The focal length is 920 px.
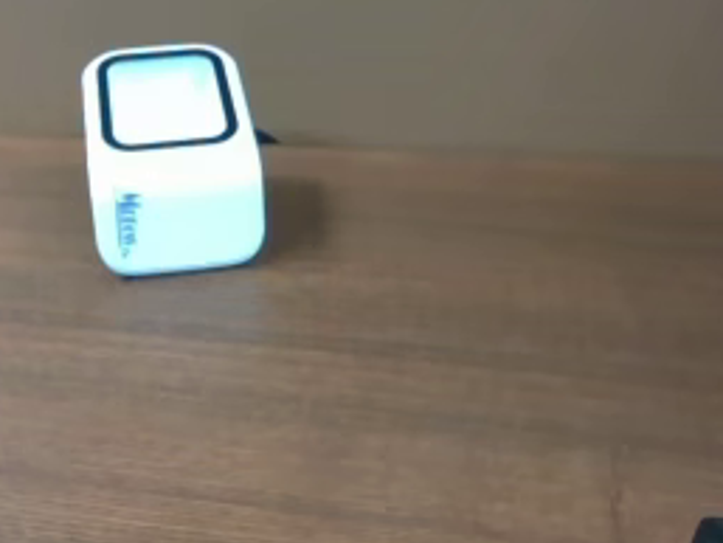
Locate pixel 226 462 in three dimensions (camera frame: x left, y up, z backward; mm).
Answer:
(54, -75, -360)

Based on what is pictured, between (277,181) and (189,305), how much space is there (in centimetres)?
14.9

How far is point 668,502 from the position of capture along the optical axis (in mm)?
355

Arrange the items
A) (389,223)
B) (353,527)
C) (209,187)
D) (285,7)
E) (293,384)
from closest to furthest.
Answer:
1. (353,527)
2. (293,384)
3. (209,187)
4. (389,223)
5. (285,7)

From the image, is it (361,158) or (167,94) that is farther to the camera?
(361,158)

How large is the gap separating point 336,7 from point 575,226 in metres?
0.201

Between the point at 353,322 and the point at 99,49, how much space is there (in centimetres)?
29.0

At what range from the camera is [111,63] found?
0.505 metres

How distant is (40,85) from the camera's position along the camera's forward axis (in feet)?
2.020

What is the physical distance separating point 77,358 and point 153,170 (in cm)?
10.5

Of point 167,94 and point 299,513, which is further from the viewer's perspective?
point 167,94

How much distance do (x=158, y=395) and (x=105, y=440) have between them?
3.5cm

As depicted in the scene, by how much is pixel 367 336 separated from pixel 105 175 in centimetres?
15.4

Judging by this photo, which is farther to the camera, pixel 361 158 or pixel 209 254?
pixel 361 158

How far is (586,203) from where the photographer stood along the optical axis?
1.841ft

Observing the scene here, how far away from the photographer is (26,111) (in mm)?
627

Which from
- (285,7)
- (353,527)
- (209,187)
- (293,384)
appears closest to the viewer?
(353,527)

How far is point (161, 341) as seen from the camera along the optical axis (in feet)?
1.399

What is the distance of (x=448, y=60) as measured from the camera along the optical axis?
592 mm

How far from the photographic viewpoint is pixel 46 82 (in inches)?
24.17

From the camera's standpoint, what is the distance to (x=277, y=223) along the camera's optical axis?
1.739 ft

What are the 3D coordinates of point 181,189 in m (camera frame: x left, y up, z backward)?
(0.093, 0.042, -0.458)

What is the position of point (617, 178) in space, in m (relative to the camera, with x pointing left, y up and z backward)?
(-0.157, 0.059, -0.593)
